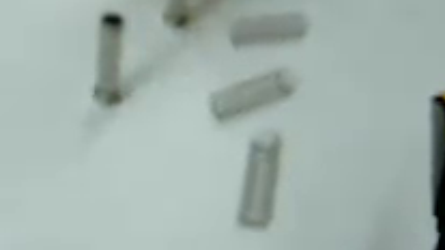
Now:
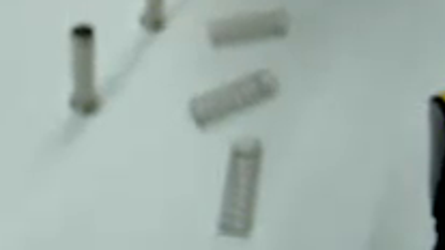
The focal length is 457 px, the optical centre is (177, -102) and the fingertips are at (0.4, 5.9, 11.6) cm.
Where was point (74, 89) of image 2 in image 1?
[99, 79]
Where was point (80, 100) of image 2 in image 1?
[105, 90]
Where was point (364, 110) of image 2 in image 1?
[378, 110]
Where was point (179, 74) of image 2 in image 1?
[201, 70]
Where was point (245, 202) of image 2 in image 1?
[264, 196]
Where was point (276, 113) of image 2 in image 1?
[294, 110]
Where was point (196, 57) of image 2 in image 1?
[217, 54]
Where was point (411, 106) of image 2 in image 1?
[421, 107]
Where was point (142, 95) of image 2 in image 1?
[165, 89]
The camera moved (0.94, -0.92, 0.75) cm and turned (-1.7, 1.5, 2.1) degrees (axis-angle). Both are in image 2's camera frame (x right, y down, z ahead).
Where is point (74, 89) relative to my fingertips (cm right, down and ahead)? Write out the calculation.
Same point in image 1: (99, 79)
Lens distortion: too large to triangulate
Estimated depth ≈ 21.8 cm
Right of the camera ≈ -5.3 cm
Down from the camera ≈ 9.9 cm
Offset = (right, down, depth) − fingertips = (-5.3, 9.9, 21.8) − (0.4, 5.9, 11.6) = (-5.7, 4.0, 10.2) cm
If I closed now, would that point be between the fingertips? no
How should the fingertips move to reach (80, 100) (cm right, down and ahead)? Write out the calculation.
Same point in image 1: (105, 90)
Lens distortion: too large to triangulate
Estimated depth ≈ 22.0 cm
Right of the camera ≈ -5.1 cm
Down from the camera ≈ 10.6 cm
Offset = (right, down, depth) − fingertips = (-5.1, 10.6, 22.0) − (0.4, 5.9, 11.6) = (-5.5, 4.7, 10.4) cm
If I closed now, would that point be between the fingertips? no
